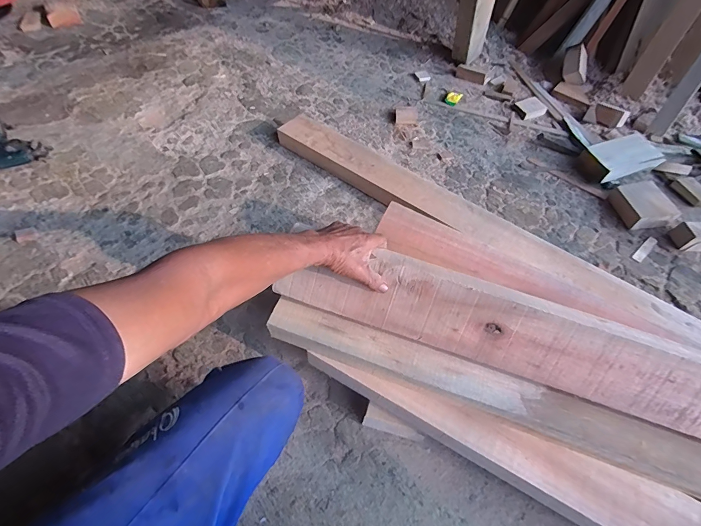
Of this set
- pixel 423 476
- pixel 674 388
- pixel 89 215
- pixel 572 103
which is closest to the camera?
pixel 674 388

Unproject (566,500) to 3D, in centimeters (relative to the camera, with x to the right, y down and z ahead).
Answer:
(34.5, 38.0, 58.4)

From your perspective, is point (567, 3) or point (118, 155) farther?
point (567, 3)

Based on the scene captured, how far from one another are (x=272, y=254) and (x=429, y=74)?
4.663ft

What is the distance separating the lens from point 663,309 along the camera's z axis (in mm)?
852

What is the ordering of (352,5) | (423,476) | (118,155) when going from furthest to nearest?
(352,5) > (118,155) > (423,476)

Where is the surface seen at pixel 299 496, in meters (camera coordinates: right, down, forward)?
(-0.092, 0.421, 0.659)

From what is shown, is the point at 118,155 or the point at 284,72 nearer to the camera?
the point at 118,155

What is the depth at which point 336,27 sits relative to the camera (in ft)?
5.766

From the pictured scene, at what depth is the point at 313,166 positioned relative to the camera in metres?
1.195

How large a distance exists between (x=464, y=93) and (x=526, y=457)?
131.5cm

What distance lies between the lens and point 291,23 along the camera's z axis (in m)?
1.760

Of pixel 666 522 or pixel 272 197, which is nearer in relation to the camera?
pixel 666 522

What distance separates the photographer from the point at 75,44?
4.863 ft

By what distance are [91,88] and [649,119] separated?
204.2cm

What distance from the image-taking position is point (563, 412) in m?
0.602

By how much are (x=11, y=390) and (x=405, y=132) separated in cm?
129.3

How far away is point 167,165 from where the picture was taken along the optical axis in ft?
3.832

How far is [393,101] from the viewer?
1425 mm

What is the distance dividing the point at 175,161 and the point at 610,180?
1396 millimetres

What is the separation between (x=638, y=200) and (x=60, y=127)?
1.843 meters

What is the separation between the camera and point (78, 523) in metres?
0.392

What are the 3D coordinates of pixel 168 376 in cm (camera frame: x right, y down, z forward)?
(-39.0, 24.2, 78.1)
